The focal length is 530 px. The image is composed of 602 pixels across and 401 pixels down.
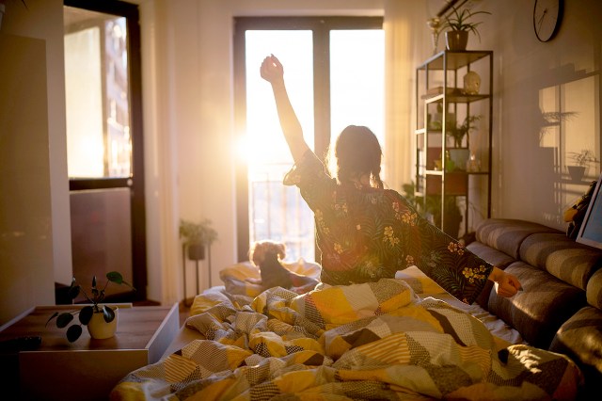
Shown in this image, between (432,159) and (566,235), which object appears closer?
(566,235)

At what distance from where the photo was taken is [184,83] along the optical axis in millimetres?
4387

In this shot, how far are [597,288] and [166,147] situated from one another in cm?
331

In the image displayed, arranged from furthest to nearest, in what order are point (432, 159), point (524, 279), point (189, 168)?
point (189, 168) > point (432, 159) > point (524, 279)

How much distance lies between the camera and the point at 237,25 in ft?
15.3

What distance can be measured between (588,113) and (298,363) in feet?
5.71

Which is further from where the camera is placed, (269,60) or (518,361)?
(269,60)

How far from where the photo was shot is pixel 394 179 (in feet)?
14.7

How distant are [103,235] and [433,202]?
249 cm

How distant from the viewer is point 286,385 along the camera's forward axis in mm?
1293

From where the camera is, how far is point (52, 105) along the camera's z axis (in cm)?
335

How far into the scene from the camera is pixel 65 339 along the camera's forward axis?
2047mm

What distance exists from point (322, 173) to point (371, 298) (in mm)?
425

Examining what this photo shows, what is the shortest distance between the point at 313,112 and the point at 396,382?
361cm

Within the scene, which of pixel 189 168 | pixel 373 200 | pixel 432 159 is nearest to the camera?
pixel 373 200

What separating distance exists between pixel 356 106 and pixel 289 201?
1.38 metres

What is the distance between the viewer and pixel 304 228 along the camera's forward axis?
18.7 feet

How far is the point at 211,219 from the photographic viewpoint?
4.51 meters

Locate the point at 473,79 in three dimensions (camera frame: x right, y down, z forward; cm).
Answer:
(106, -74, 324)

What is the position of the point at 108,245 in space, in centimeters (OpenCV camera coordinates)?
(-150, 35, 412)

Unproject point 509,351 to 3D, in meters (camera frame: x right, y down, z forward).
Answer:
(0.58, 0.42, 1.47)

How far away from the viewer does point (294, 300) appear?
178 cm
